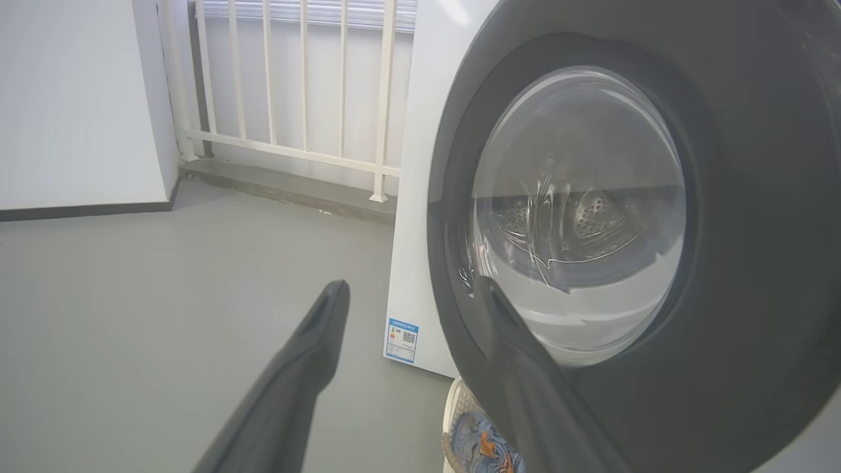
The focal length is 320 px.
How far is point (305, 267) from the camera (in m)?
1.099
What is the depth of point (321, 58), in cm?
139.4
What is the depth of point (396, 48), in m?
1.294
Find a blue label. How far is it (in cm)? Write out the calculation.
Pixel: (403, 339)
Edge pixels: (385, 338), (416, 343)
Span in pixels = √((416 − 385)² + (343 − 338)²) = 31 px
Real span ≈ 7.2 cm
Distance from the camera = focal length × real span ÷ span in pixels = 320 × 7.2 ÷ 31 = 74.3 cm
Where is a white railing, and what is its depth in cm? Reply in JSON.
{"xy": [301, 86], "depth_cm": 145.5}
